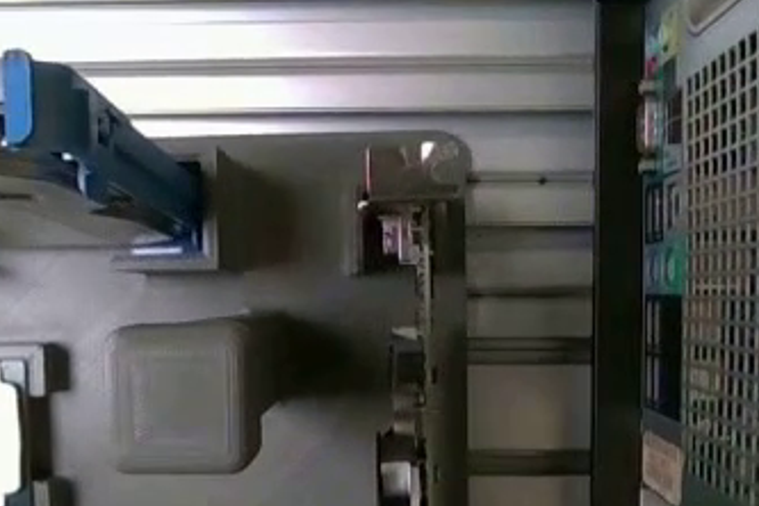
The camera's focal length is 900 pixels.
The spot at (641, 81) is 2 cm above the table.
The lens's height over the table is 31 cm.
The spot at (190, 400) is 14 cm above the table.
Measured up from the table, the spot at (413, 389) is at 7 cm.
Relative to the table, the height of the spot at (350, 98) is 0 cm.
